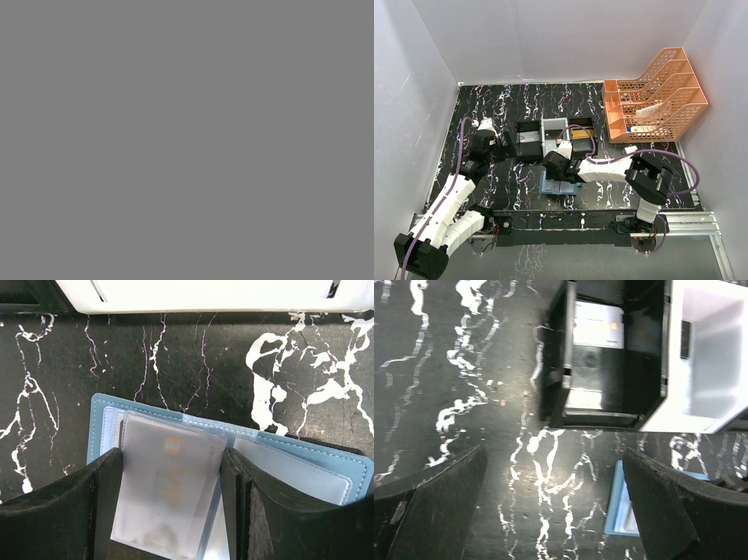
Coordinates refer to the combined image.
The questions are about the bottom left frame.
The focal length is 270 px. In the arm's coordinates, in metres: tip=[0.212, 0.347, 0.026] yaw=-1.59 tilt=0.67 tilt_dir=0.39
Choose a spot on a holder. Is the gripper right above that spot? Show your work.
Holder: pixel (97, 426)
Spot straight below the gripper: (172, 453)
Offset right in the image ≈ -0.052 m
Offset up in the image ≈ 0.009 m
Image right, in the arm's axes = (cos(yaw), sin(yaw)) = (cos(-1.59), sin(-1.59)) = (-0.019, -1.000)
Image up, in the arm's axes = (-sin(yaw), cos(yaw)) = (1.000, -0.019)
Move = offset right × image right + offset up × image up = -0.052 × (-0.019, -1.000) + 0.009 × (1.000, -0.019) = (0.010, 0.052) m
Target = tip + move = (0.212, 0.347) + (0.010, 0.052) = (0.222, 0.399) m
Length of the move = √(0.010² + 0.052²) = 0.053 m
Lined up (within 0.02 m)? 0.053 ≥ 0.02, so no
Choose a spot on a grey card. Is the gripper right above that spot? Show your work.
Grey card: pixel (166, 495)
Spot straight below the gripper: (172, 453)
Offset right in the image ≈ -0.003 m
Offset up in the image ≈ -0.026 m
Image right, in the arm's axes = (cos(yaw), sin(yaw)) = (cos(-1.59), sin(-1.59)) = (-0.019, -1.000)
Image up, in the arm's axes = (-sin(yaw), cos(yaw)) = (1.000, -0.019)
Move = offset right × image right + offset up × image up = -0.003 × (-0.019, -1.000) + (-0.026) × (1.000, -0.019) = (-0.026, 0.003) m
Target = tip + move = (0.212, 0.347) + (-0.026, 0.003) = (0.186, 0.350) m
Length of the move = √((-0.026)² + 0.003²) = 0.026 m
Lined up (within 0.02 m)? 0.026 ≥ 0.02, so no
